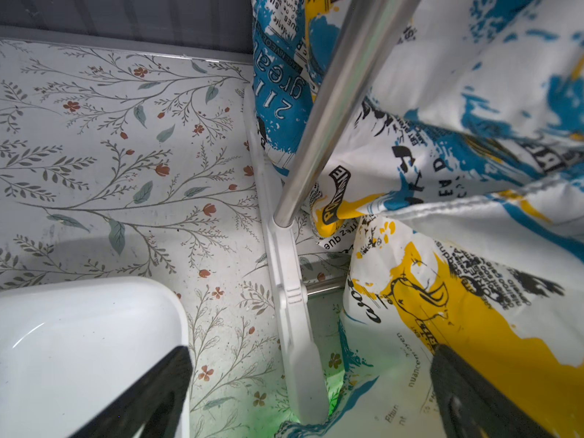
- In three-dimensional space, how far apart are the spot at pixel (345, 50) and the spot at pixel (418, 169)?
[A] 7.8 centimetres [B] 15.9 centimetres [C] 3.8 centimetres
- A
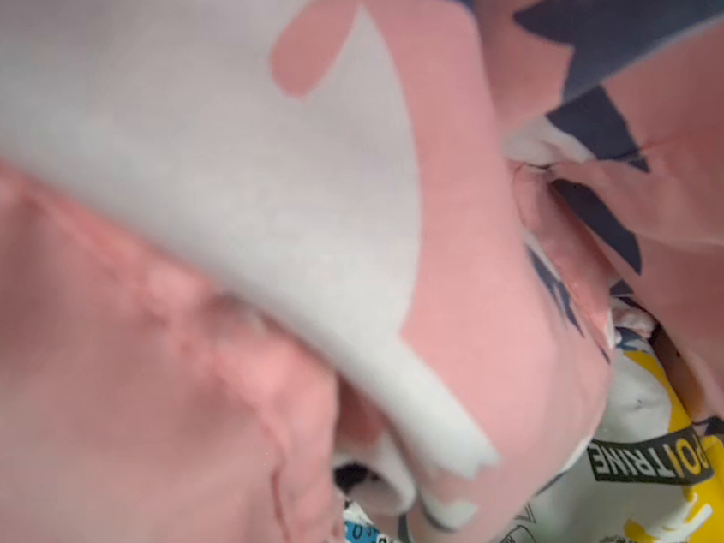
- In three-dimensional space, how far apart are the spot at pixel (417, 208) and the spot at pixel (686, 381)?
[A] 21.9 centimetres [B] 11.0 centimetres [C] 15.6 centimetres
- A
